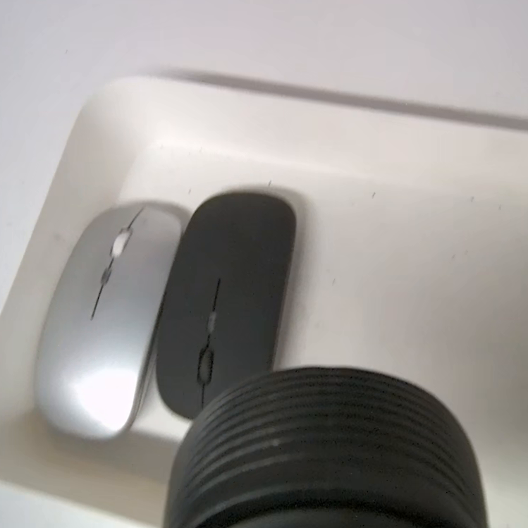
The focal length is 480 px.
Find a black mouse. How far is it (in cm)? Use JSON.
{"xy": [230, 266], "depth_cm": 22.4}
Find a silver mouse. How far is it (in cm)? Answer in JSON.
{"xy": [108, 292], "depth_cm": 23.0}
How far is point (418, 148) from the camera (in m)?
0.238
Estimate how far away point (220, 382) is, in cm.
21.3
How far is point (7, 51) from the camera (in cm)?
30.6
